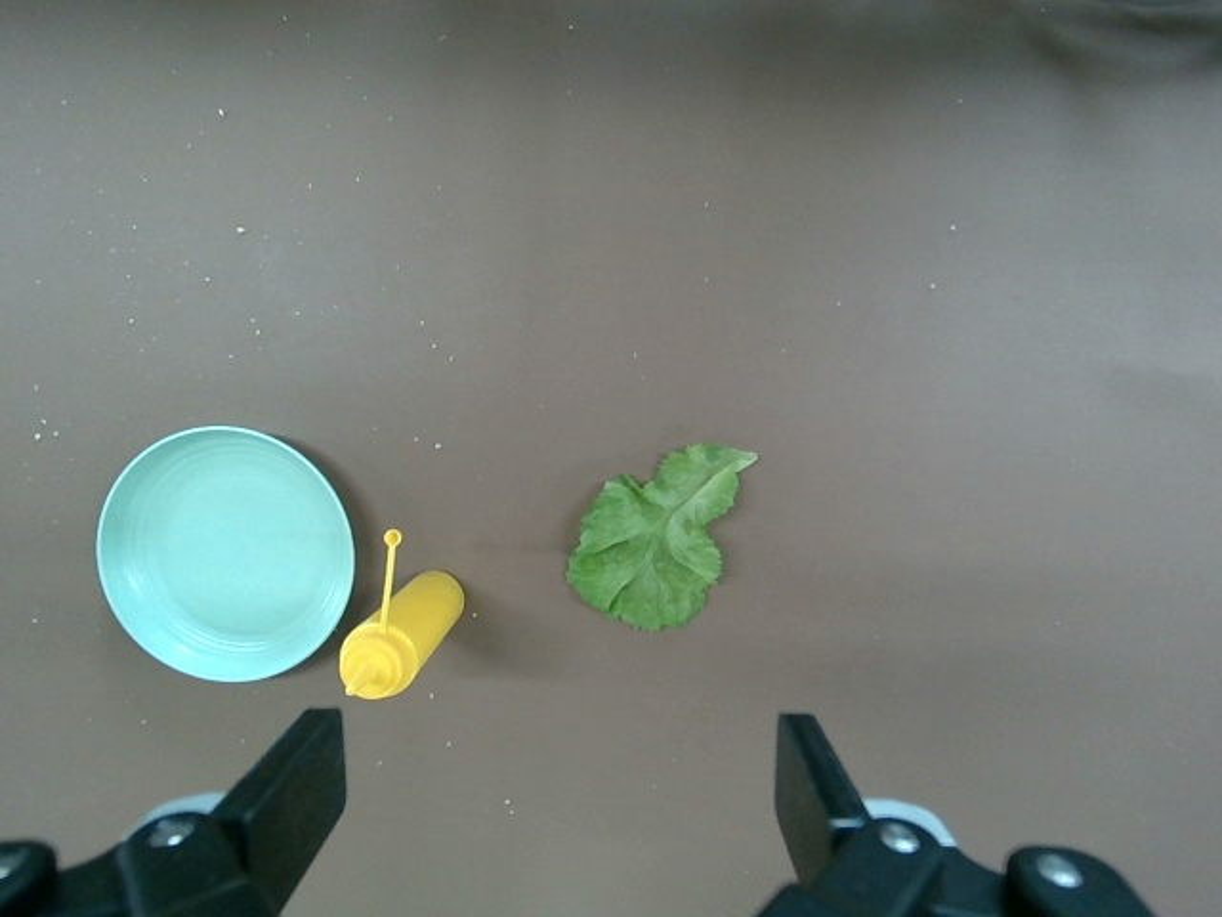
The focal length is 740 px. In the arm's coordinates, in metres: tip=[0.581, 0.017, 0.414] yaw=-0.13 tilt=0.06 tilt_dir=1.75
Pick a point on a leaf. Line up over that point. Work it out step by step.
Leaf: at (646, 558)
Going straight down, the gripper lands at: (607, 509)
Offset right in the picture ≈ 0.029 m
Offset up in the picture ≈ -0.039 m
Picture right, in the arm's axes = (cos(yaw), sin(yaw)) = (cos(-0.13), sin(-0.13)) = (0.992, -0.130)
Picture up, in the arm's axes = (-sin(yaw), cos(yaw)) = (0.130, 0.992)
Move = offset right × picture right + offset up × picture up = 0.029 × (0.992, -0.130) + (-0.039) × (0.130, 0.992) = (0.024, -0.042) m
Goal = tip + move = (0.581, 0.017) + (0.024, -0.042) = (0.605, -0.025) m
Distance to move = √(0.024² + (-0.042)²) = 0.048 m
Lined up to begin with (within 0.02 m)? 0.048 ≥ 0.02, so no
